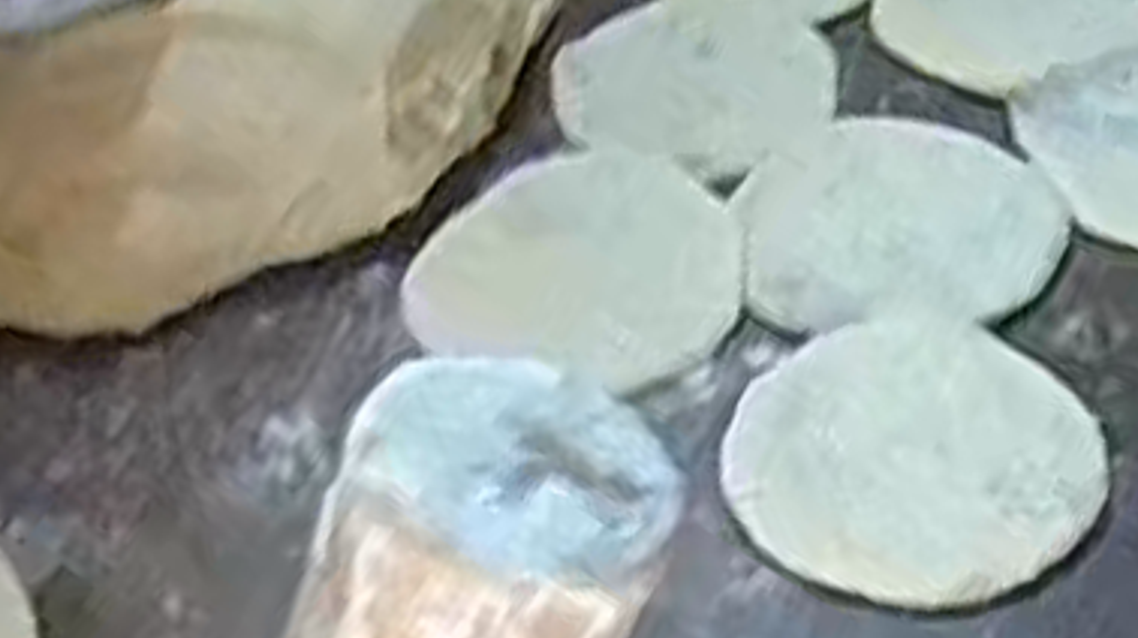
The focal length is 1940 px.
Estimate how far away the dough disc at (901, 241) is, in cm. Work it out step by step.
Edges: (740, 235), (1067, 213)
Real span: about 11.1 cm
Apparent span = sqrt((1067 - 740)^2 + (235 - 213)^2) = 328 px
Depth = focal length * real span / apparent span = 1940 * 11.1 / 328 = 65.7 cm
